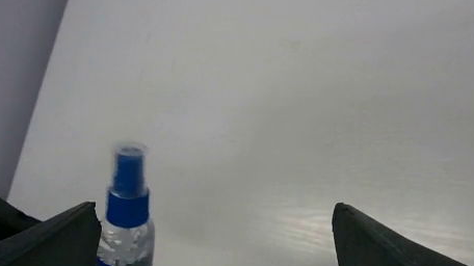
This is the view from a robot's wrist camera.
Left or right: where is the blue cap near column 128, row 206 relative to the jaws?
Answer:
left
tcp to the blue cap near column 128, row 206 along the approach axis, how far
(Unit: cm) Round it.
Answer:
4
